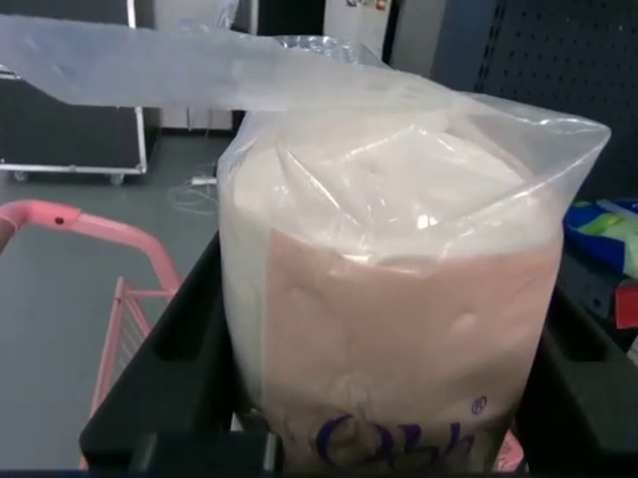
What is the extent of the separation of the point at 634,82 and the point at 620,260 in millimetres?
407

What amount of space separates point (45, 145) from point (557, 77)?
2380mm

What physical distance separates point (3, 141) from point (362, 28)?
71.99 inches

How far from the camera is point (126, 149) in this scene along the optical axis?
7.847 ft

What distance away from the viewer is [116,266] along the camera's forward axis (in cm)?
187.1

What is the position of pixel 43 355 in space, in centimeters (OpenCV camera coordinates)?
(-90.3, 38.1, 145.1)

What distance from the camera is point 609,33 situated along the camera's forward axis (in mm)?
630

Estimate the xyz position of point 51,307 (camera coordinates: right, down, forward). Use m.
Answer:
(-0.980, 0.251, 1.625)

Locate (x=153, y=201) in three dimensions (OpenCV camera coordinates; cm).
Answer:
(-90.7, -20.7, 243.7)

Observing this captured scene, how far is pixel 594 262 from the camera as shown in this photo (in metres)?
0.472

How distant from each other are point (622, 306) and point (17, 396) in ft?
5.099

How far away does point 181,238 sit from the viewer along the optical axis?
7.187 ft

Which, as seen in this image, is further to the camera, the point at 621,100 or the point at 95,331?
the point at 95,331

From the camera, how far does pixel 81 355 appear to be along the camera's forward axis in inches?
58.04

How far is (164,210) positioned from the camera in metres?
2.381

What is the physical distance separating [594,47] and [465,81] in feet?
0.653

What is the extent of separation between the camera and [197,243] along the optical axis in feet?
7.093

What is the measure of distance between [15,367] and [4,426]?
0.702 feet

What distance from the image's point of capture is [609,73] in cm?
66.4
